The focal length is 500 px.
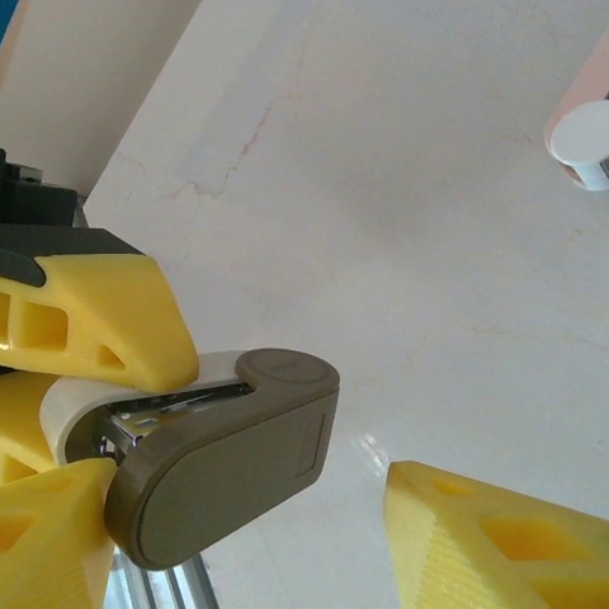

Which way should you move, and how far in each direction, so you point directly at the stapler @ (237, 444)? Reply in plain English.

Go 0.3 cm to the left and 0.6 cm up.

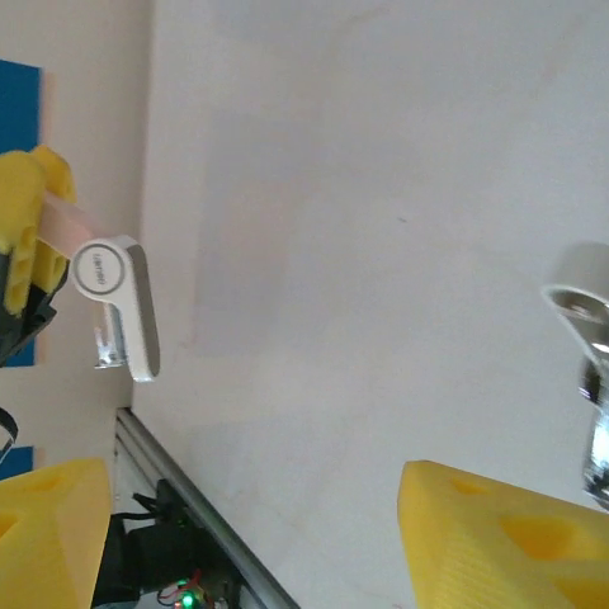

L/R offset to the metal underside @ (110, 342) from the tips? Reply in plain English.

I'd say 6.4 cm to the left.

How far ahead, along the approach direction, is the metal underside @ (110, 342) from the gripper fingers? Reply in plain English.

The metal underside @ (110, 342) is 12.1 cm ahead.

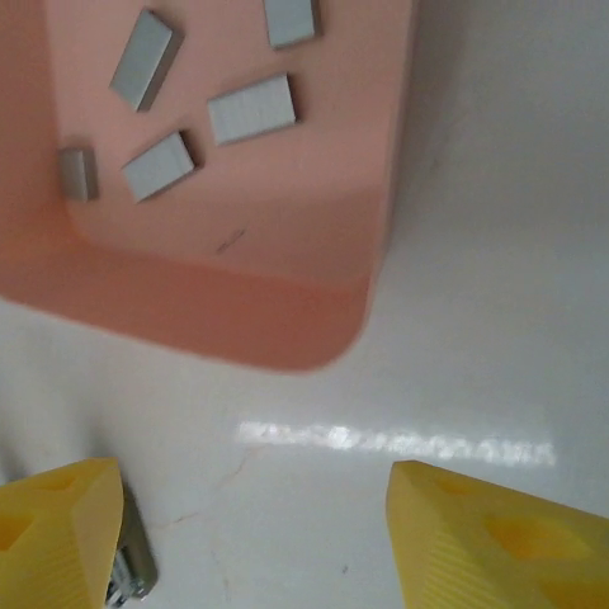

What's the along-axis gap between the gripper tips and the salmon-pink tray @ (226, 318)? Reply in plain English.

That'd be 5.1 cm.

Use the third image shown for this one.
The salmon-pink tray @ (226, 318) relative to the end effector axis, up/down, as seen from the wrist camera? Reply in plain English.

Approximately 0.8 cm up.

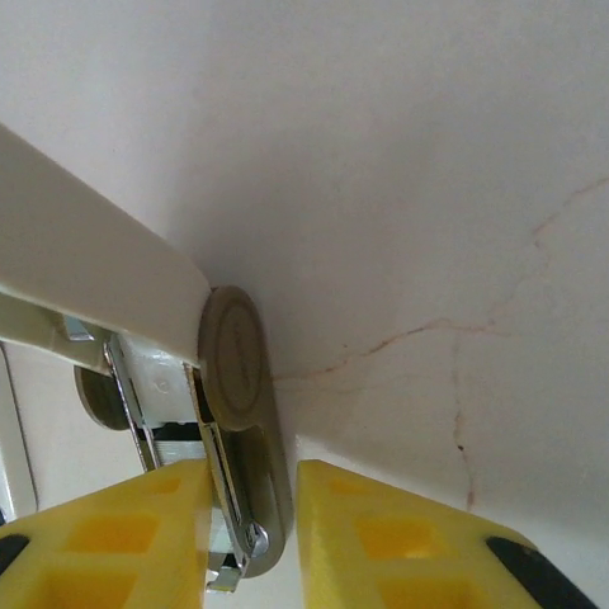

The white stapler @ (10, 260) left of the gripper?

yes

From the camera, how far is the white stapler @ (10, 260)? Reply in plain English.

The white stapler @ (10, 260) sits about 4.5 cm away.

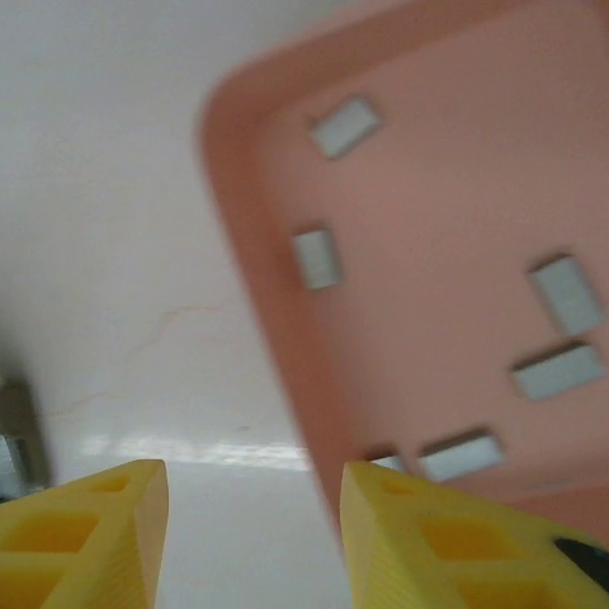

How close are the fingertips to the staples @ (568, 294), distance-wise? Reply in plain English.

13.5 cm from the fingertips.

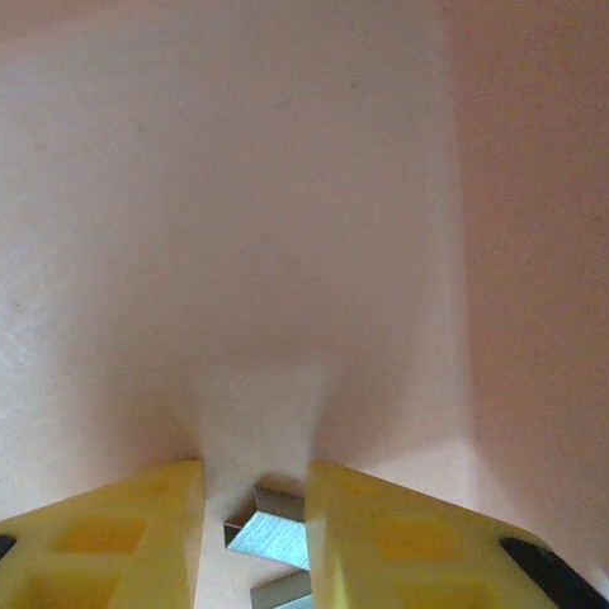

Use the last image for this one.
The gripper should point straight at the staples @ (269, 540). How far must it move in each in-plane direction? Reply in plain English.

I'd say 0.3 cm to the right and 1.3 cm down.

